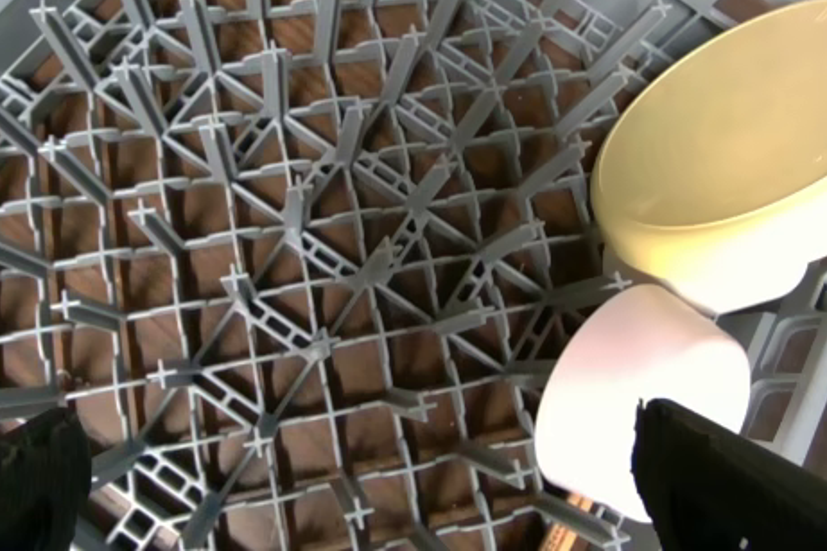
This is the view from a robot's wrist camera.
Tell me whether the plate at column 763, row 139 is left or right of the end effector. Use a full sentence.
To reach the plate at column 763, row 139, the hand has to go right.

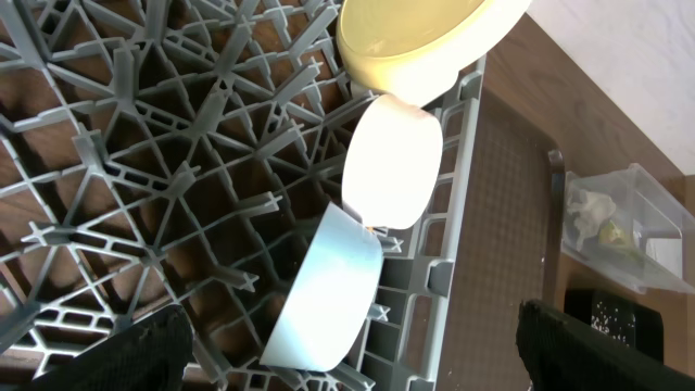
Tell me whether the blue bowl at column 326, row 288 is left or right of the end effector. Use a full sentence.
To reach the blue bowl at column 326, row 288, the hand has to go left.

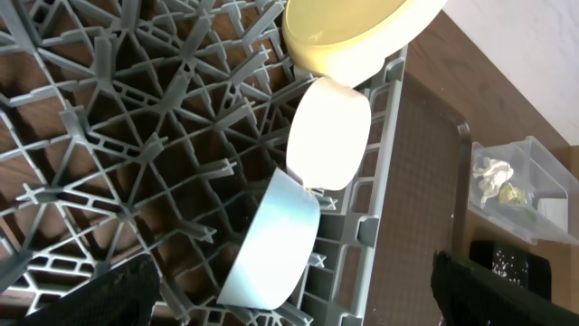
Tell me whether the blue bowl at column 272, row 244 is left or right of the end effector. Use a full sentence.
To reach the blue bowl at column 272, row 244, the hand has to go left.

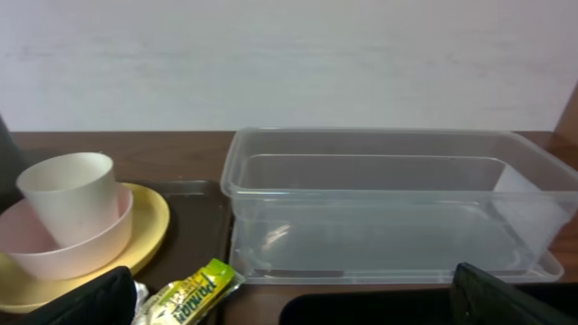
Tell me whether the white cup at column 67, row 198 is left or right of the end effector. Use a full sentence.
To reach the white cup at column 67, row 198, the hand has to go left.

